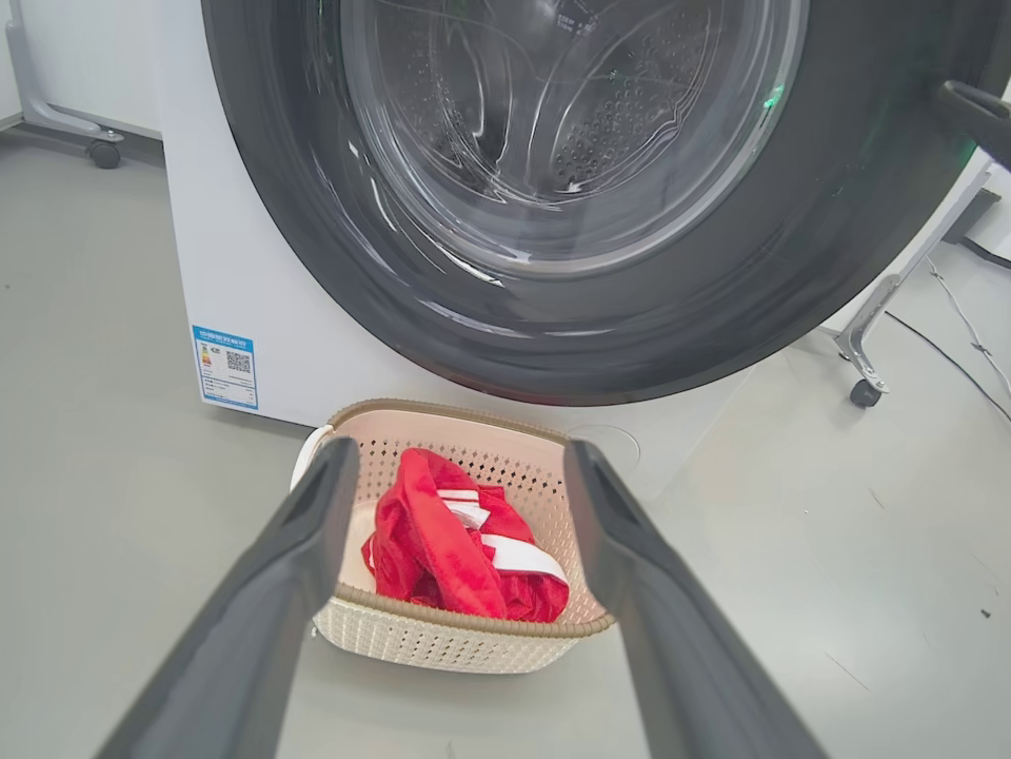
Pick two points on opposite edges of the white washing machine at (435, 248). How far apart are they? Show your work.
Real span ≈ 57.6 cm
Opposite edges: (178, 248), (902, 248)
Span in the image = 902 - 178 = 724 px
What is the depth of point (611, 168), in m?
0.434
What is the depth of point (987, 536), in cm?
86.7
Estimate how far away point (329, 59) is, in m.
0.385
